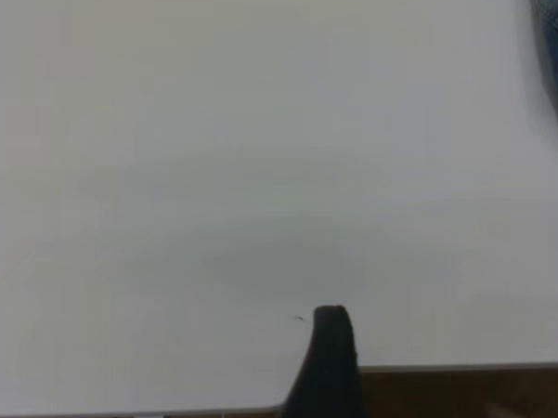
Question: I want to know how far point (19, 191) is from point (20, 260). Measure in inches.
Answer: Just about 2.3 inches.

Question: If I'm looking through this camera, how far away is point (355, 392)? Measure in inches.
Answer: It's about 3.6 inches away.

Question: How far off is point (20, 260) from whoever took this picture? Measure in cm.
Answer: Close to 41.1 centimetres.

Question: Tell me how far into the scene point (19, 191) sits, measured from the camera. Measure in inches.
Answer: It's about 17.2 inches away.

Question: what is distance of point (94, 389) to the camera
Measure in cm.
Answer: It's roughly 36.9 centimetres from the lens.

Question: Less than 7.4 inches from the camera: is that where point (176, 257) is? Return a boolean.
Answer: false

